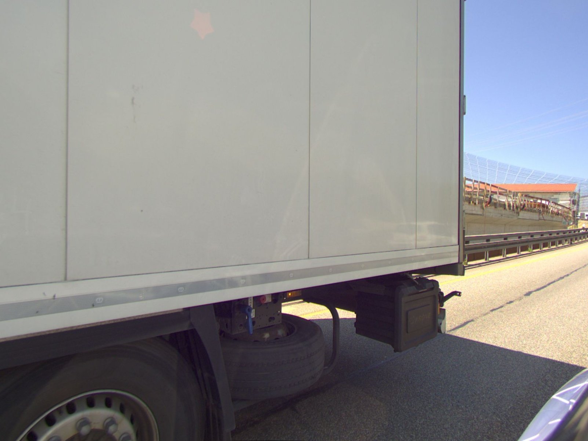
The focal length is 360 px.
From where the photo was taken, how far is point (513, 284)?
8689 millimetres

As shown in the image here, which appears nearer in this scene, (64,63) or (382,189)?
(64,63)

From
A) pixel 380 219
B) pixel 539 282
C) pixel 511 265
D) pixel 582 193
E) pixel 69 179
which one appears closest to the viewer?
pixel 69 179

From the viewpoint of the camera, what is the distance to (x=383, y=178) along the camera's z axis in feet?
8.46

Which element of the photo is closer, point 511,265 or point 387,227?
point 387,227

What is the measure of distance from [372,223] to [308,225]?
0.62 m

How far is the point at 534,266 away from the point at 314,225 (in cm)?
1273

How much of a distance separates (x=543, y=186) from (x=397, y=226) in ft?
300

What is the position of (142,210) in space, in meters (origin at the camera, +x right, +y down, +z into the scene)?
(-0.61, -0.04, 1.43)

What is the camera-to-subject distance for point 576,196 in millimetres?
75292

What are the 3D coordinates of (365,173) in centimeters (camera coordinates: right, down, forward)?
(47, -30, 244)

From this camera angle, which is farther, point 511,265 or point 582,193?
point 582,193

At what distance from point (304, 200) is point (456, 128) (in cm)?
222

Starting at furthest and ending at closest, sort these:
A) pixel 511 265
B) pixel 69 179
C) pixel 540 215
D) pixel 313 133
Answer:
pixel 540 215, pixel 511 265, pixel 313 133, pixel 69 179

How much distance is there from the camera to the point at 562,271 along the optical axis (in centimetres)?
1103

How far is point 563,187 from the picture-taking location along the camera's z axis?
7534 centimetres

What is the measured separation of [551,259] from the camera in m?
14.3

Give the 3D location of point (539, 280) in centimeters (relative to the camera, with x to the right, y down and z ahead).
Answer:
(603, 143, 939)

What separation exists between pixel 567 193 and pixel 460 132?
87.4 m

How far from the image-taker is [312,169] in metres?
1.82

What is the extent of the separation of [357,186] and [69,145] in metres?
1.68

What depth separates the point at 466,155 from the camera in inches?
136

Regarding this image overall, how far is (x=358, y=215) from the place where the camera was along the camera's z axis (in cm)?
229
